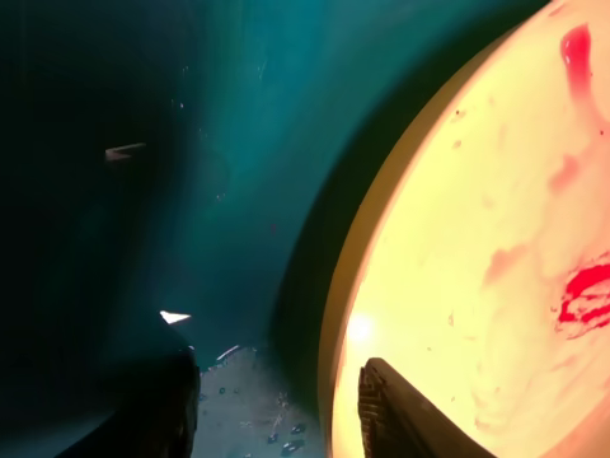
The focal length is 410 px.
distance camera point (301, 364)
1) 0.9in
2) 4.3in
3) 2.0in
2
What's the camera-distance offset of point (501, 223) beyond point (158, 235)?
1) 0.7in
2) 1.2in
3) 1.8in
2
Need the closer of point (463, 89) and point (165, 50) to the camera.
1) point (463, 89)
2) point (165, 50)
2
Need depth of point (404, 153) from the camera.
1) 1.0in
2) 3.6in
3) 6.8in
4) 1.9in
2
